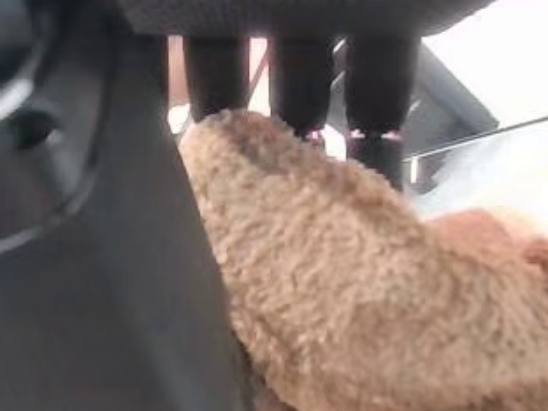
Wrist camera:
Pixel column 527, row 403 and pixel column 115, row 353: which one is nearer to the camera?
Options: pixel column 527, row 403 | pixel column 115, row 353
pixel column 115, row 353
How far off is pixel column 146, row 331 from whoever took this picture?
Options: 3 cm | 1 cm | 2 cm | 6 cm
6 cm
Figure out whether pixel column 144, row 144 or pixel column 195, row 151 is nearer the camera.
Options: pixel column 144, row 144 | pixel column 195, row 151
pixel column 144, row 144
